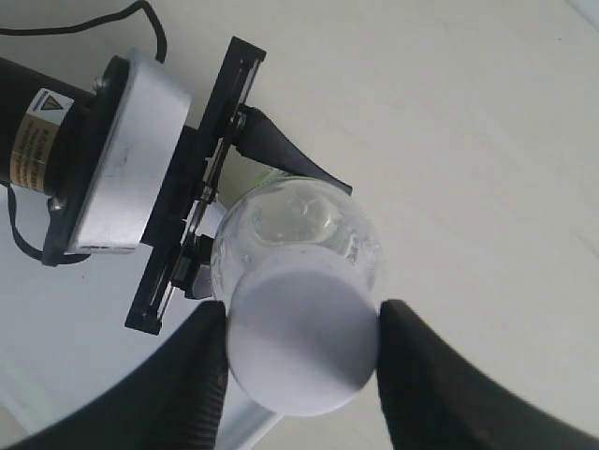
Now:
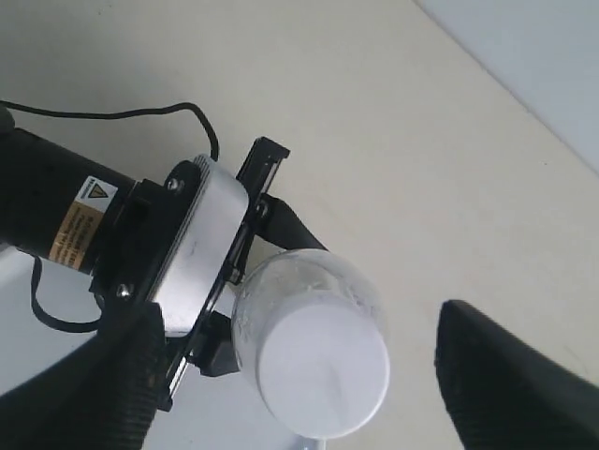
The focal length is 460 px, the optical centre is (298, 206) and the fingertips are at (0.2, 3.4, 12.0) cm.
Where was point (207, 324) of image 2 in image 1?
[192, 247]
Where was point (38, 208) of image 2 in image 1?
out of view
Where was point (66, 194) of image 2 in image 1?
[18, 107]
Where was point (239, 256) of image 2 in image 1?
[213, 173]
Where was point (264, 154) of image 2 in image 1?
[237, 58]
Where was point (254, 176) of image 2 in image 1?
[227, 86]
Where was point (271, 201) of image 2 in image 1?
[248, 111]
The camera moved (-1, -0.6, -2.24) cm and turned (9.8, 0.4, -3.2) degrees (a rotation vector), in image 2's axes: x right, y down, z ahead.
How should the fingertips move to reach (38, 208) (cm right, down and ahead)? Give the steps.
In image 1: out of view, so can't triangulate
Depth: about 22.7 cm
Right of the camera: about -12.6 cm
Down from the camera: about 0.1 cm
Offset = (right, down, depth) - fingertips = (-12.6, 0.1, 22.7) - (0.2, 3.4, 12.0) = (-12.8, -3.3, 10.7) cm
Between the fingers? no
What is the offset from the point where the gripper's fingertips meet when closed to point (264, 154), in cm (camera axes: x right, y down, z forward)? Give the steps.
In image 1: (237, 58)
Lens distortion: small
With the camera's turn undone = (237, 58) rotated by (-9.8, -0.4, 3.2) degrees = (242, 138)
Shift in x = 242 - 264 = -22 px
Pixels from centre = 242 - 298 = -56 px
Depth = (focal length * move right - pixels from centre * move ahead) / shift = (460 * (-1) - (-56) * (-2.24)) / (-22) = (-460 - 125.44) / (-22) = -585.44 / (-22) = 26.6 cm
Right of the camera = (x - centre x) * depth / focal length = (264 - 298) * 26.6 / 460 = -2.0 cm
Down from the camera = (y - centre y) * depth / focal length = (154 - 206) * 26.6 / 460 = -3.0 cm
Offset = (right, down, depth) - fingertips = (-2.0, -3.0, 26.6) - (0.2, 3.4, 12.0) = (-2.2, -6.4, 14.6) cm
Between the fingers? no
